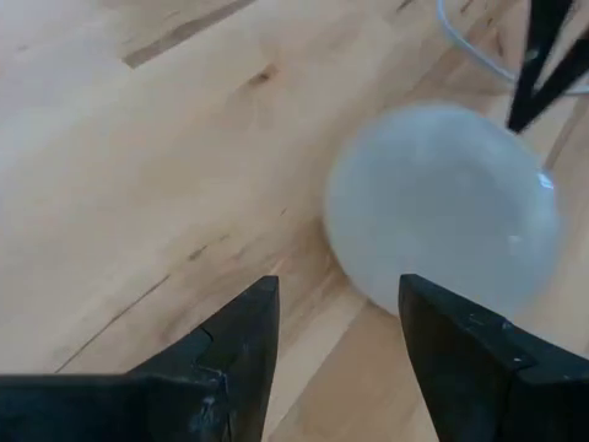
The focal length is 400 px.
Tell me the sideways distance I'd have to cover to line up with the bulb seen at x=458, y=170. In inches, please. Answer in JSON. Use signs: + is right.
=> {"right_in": 3.4}
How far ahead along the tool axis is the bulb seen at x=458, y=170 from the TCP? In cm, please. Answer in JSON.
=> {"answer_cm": 14.9}
